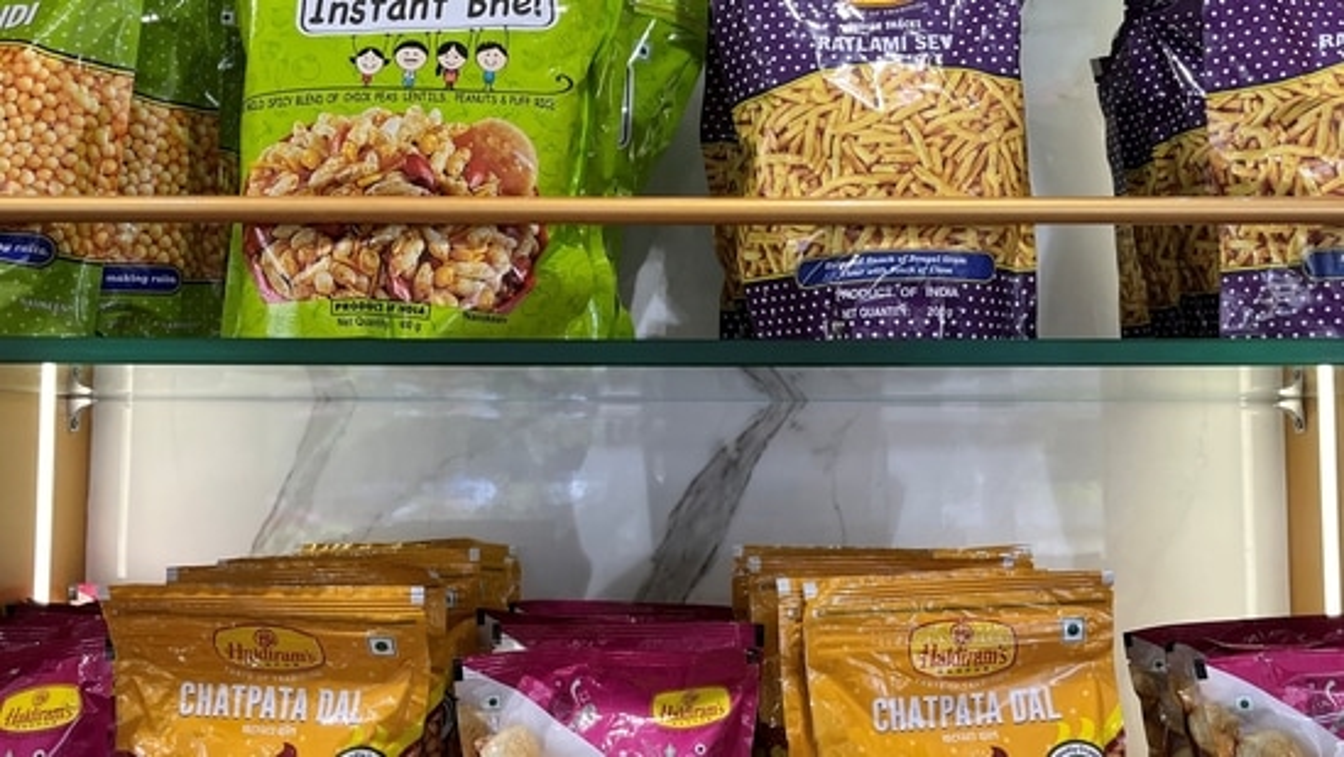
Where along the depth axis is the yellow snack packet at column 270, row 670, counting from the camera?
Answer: 1.08 m
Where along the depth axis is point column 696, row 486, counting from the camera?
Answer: 1.31 m
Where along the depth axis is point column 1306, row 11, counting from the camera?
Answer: 1.10 m
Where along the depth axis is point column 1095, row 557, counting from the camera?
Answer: 1.31 m
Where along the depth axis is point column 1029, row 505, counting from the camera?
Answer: 1.31 m
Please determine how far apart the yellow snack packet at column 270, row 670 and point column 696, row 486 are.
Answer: 0.33 m
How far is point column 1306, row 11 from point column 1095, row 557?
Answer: 0.37 m
